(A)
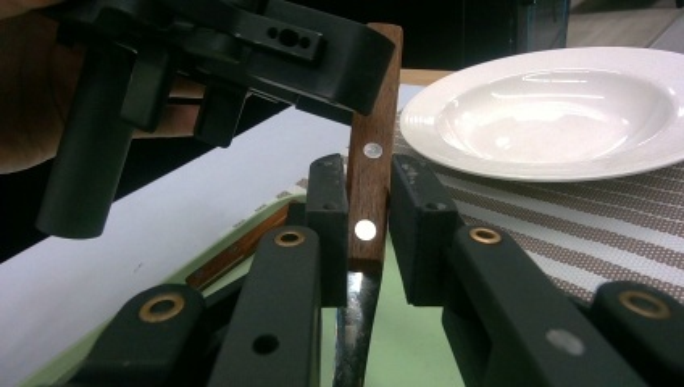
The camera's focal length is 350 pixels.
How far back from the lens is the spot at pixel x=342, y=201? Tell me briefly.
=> Close to 78 mm.
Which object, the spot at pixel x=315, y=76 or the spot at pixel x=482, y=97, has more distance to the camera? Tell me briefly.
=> The farther one is the spot at pixel x=482, y=97.
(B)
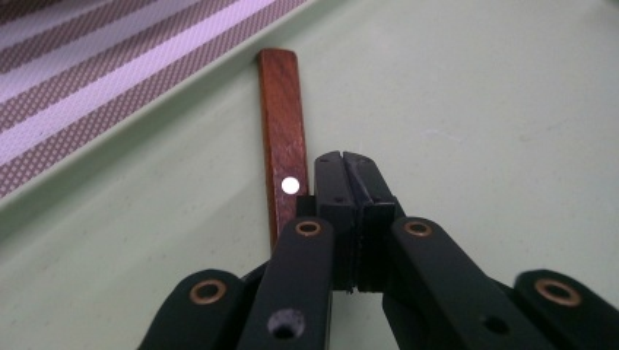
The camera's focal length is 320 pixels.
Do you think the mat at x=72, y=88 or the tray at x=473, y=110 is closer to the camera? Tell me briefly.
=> The mat is nearer.
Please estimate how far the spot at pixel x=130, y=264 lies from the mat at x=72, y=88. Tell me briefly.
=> Looks like 75 mm.
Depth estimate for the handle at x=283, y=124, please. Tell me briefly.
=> Roughly 113 mm.
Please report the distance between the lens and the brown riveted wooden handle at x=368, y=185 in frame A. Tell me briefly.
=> Approximately 95 mm.
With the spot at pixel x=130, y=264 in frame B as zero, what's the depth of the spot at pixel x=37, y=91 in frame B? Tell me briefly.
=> 22 mm farther.
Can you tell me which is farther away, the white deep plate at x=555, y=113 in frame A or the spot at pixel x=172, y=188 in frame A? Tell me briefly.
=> The spot at pixel x=172, y=188 in frame A is the more distant one.
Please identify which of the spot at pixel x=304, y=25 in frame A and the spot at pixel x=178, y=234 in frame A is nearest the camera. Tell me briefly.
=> It looks like the spot at pixel x=304, y=25 in frame A is nearer.
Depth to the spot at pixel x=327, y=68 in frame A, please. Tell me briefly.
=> The camera is 98 mm from the spot at pixel x=327, y=68 in frame A.
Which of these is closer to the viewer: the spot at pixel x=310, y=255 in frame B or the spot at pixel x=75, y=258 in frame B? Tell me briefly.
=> The spot at pixel x=310, y=255 in frame B, by the look of it.
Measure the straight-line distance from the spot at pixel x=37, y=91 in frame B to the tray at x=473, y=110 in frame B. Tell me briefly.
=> Best guess: 184 mm.
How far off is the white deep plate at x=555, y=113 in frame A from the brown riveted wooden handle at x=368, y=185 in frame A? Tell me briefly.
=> Close to 269 mm.
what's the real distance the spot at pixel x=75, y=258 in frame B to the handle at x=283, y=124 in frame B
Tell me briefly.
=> It comes to 77 mm.
